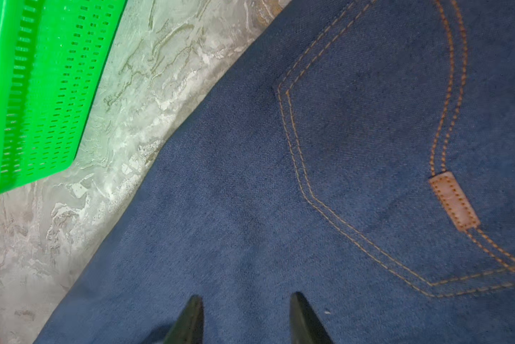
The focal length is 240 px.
Operator: To get to the green basket at (28, 71) in this view, which way must the back pocket at (381, 127) slide, left or right?
A: left
B: right
Robot: A
Operator: Down or up — which way should the gripper shift in the frame to approach the back pocket at (381, 127)?
A: up
B: down
Robot: A
Operator: Would a 0.03 m advance of the gripper leave its fingertips short of the spot where they're even with the back pocket at (381, 127)?
A: Yes
B: No
Robot: A
